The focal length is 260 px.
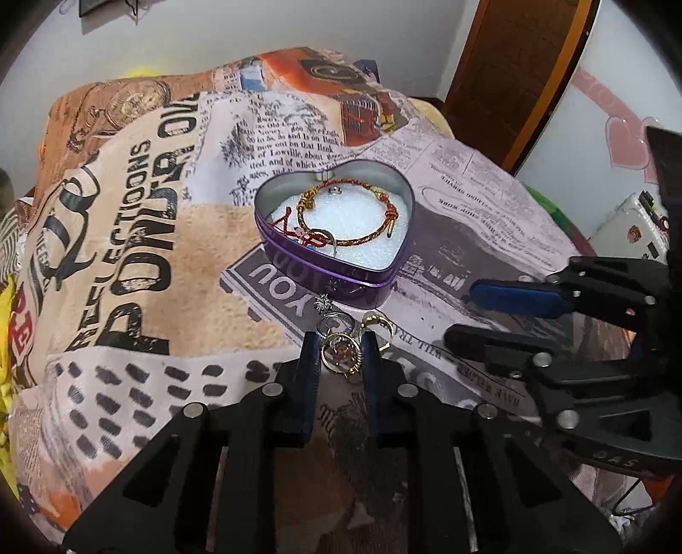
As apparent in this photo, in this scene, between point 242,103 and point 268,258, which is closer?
point 268,258

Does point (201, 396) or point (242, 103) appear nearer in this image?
point (201, 396)

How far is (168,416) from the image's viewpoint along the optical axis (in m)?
0.083

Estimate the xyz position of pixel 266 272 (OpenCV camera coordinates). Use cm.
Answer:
(-4.6, -0.1, 15.6)

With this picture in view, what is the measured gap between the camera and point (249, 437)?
56 mm

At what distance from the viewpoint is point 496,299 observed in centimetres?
12.4

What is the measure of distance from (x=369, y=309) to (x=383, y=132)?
0.751ft

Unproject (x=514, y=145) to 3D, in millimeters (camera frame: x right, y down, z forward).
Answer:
(767, -578, 874)

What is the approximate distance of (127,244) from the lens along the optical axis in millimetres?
121

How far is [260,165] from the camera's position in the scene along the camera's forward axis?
0.195 metres

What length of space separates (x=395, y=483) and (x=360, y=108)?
14.01 inches

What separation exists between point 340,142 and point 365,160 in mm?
84

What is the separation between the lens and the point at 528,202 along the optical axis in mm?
229

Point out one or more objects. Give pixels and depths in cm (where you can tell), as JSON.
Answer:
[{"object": "newspaper-print blanket", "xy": [128, 256], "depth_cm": 11.4}, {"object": "purple heart-shaped tin", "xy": [299, 266], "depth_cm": 13.9}, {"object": "white case", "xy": [631, 222]}, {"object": "wooden door", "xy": [520, 64]}, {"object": "red-gold cord bracelet", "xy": [367, 239]}]

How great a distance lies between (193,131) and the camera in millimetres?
191

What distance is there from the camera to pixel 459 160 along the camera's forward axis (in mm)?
243

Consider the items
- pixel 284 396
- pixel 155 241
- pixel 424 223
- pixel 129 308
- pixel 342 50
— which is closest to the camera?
pixel 284 396

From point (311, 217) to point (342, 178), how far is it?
0.134 ft
